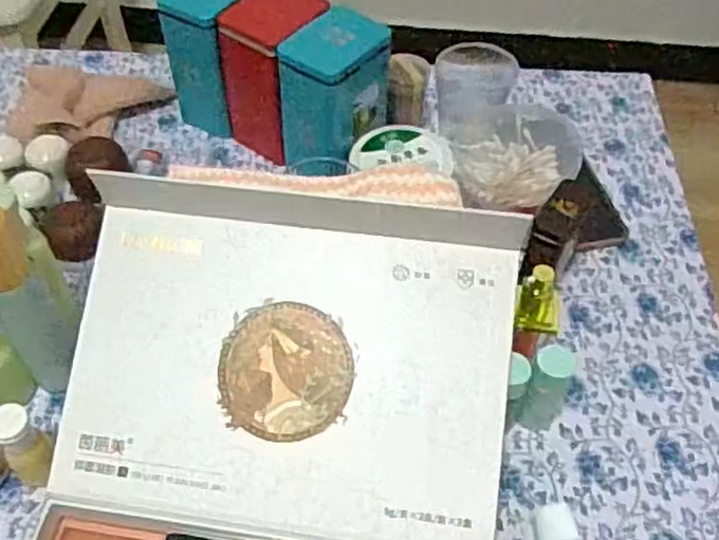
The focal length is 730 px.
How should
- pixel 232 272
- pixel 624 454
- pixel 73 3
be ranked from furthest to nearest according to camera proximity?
pixel 73 3, pixel 624 454, pixel 232 272

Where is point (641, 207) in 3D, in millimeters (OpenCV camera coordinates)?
(263, -58, 704)

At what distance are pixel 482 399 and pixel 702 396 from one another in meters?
0.216

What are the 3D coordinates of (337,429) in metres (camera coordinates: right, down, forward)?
(-0.014, 0.102, 0.463)

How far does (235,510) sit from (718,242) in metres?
1.333

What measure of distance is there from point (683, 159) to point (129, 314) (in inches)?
57.78

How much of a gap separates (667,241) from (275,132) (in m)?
0.372

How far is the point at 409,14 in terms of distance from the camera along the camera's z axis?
216.1 centimetres

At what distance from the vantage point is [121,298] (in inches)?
19.14

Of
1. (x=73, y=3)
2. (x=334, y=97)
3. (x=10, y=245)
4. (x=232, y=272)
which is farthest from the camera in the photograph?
(x=73, y=3)

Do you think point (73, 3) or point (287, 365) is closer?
point (287, 365)

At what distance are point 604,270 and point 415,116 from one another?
0.768ft

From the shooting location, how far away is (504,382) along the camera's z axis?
18.34 inches

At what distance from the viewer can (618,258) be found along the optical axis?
0.658m

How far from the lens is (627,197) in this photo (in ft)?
2.343

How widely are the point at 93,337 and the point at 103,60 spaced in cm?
46.3

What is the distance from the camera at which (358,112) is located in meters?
0.653

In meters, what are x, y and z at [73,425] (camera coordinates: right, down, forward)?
(-0.186, 0.101, 0.464)

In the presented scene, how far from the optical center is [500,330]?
1.559 ft

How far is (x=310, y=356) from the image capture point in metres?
0.472

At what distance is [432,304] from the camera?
1.578 feet

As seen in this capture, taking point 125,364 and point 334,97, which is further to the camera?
point 334,97

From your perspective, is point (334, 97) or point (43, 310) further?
point (334, 97)
